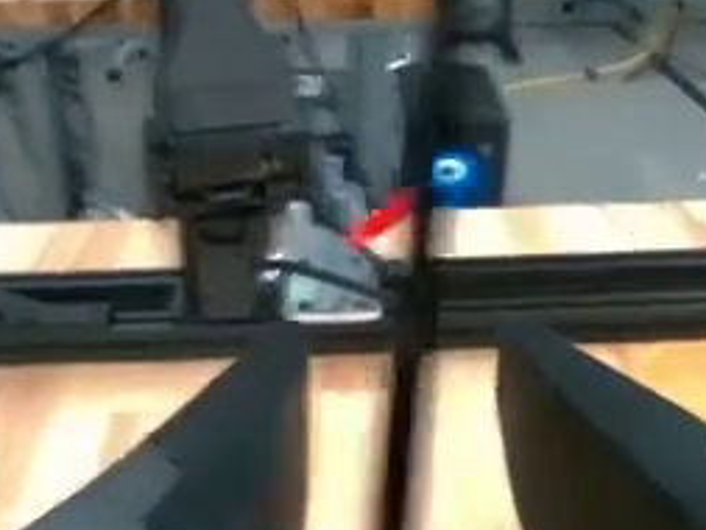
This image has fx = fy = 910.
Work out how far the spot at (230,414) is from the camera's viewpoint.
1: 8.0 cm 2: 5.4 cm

1: 8.0 cm

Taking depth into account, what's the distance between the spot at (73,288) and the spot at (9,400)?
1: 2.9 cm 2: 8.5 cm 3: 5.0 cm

2: 8.5 cm

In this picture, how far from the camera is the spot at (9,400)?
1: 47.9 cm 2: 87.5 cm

1: 47.9 cm

